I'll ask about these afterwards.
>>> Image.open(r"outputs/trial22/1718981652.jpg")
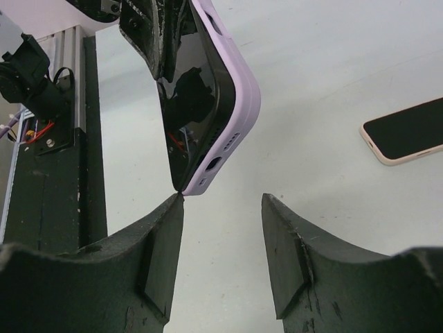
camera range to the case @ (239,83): 104 millimetres
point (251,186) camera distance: 379 millimetres
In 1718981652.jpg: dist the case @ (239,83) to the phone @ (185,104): 42 millimetres
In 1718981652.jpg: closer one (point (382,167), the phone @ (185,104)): the phone @ (185,104)
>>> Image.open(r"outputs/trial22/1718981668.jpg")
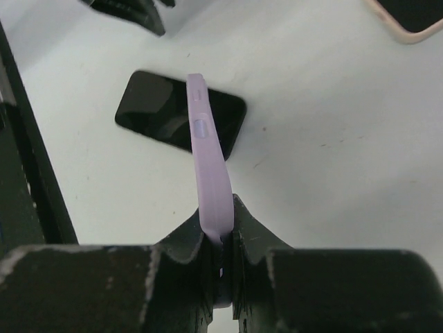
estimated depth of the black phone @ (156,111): 300 millimetres
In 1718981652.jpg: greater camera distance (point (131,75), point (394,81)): point (131,75)
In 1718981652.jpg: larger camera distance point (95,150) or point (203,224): point (95,150)
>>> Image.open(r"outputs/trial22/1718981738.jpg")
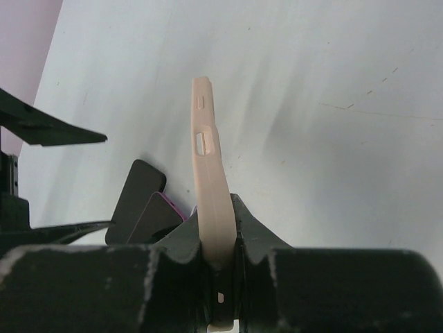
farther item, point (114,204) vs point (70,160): point (70,160)
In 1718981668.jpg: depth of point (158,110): 300 millimetres
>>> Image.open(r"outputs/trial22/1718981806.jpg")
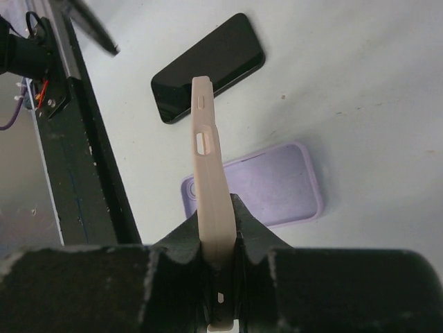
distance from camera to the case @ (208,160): 117 millimetres
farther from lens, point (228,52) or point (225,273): point (228,52)
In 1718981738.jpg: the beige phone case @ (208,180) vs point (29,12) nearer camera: the beige phone case @ (208,180)
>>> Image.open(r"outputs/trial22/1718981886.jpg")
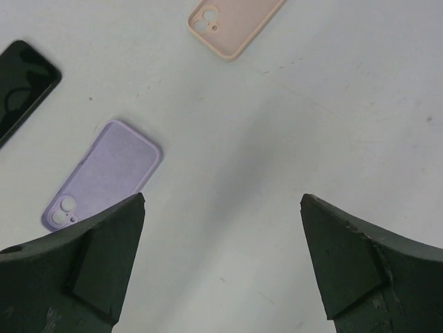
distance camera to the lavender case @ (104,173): 317 millimetres
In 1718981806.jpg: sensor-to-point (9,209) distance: 541 millimetres
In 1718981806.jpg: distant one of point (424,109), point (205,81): point (424,109)
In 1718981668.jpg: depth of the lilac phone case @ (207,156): 109 millimetres
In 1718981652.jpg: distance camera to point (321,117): 419 millimetres
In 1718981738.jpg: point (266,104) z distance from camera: 306 millimetres
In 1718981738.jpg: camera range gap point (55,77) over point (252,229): 536 millimetres
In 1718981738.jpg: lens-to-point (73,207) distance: 512 millimetres
